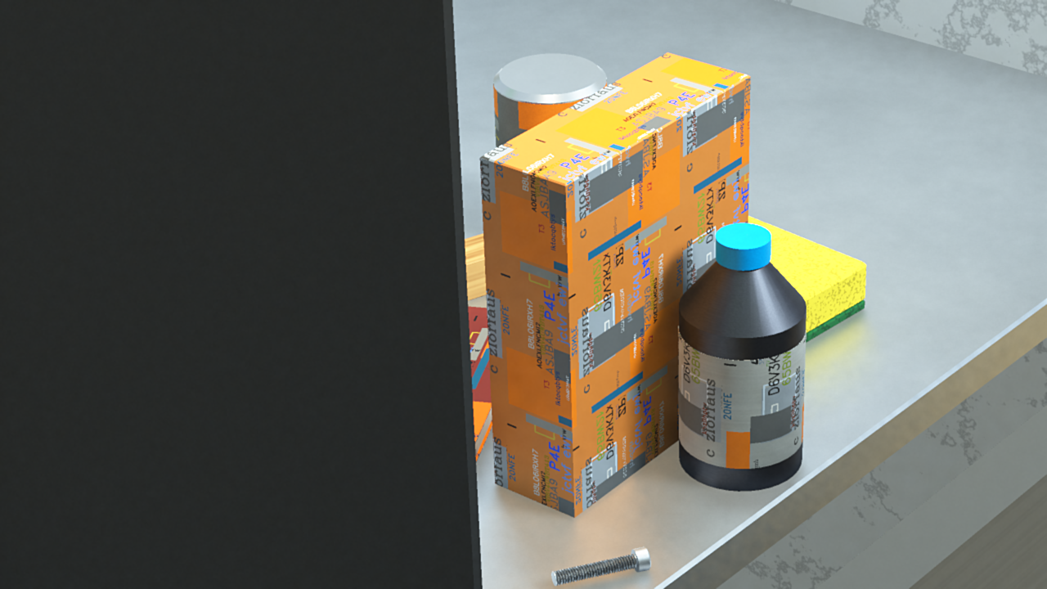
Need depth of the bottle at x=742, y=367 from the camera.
4.2ft
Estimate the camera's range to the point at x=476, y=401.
4.5ft
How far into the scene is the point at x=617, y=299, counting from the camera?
4.2ft
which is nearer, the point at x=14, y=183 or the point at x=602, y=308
the point at x=14, y=183
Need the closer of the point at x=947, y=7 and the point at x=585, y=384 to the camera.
the point at x=585, y=384
